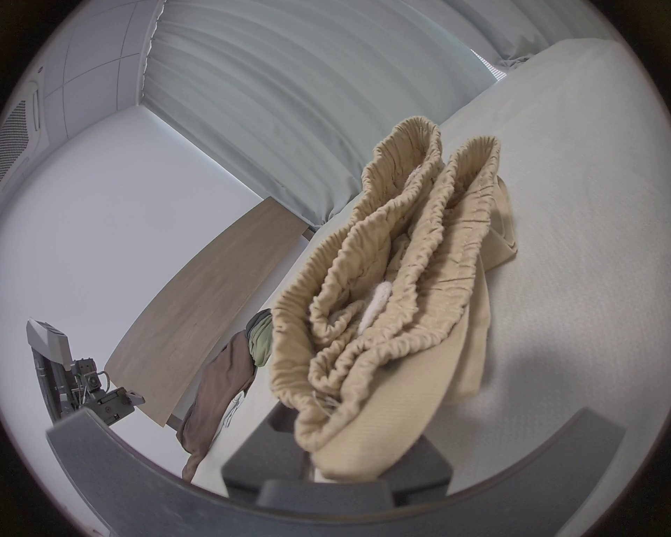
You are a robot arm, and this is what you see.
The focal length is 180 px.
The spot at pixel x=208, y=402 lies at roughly 30.3 cm from the camera.
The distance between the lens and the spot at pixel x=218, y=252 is 93.3 cm.
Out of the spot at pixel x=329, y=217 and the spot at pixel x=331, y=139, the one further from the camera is the spot at pixel x=329, y=217.
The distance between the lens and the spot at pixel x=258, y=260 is 104.8 cm.
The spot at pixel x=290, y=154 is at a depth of 101.9 cm.
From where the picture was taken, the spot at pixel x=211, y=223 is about 102.5 cm away.
